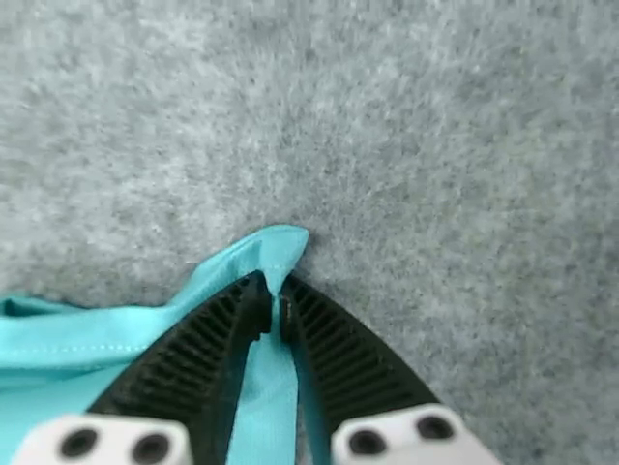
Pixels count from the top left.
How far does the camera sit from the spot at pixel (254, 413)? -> The range from the camera to the spot at pixel (254, 413) is 130 mm.
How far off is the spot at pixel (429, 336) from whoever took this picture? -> The spot at pixel (429, 336) appears at a camera distance of 126 mm.
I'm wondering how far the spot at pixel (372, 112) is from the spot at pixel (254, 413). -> The spot at pixel (372, 112) lies at a distance from the spot at pixel (254, 413) of about 91 mm.
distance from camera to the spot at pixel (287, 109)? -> Measured from the camera, the spot at pixel (287, 109) is 112 mm away.
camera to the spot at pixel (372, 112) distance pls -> The distance from the camera to the spot at pixel (372, 112) comes out to 112 mm.
